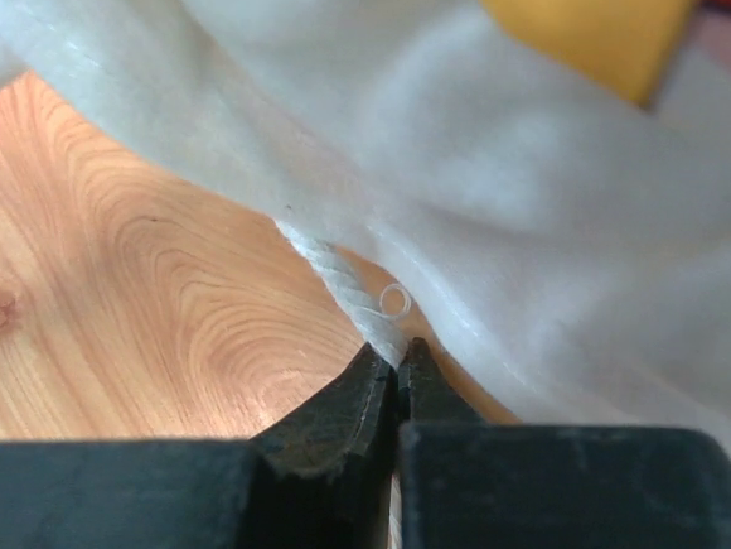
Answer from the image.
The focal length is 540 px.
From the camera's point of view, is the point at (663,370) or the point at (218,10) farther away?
The point at (218,10)
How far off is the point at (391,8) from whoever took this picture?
15.7 cm
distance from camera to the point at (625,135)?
14.1 cm
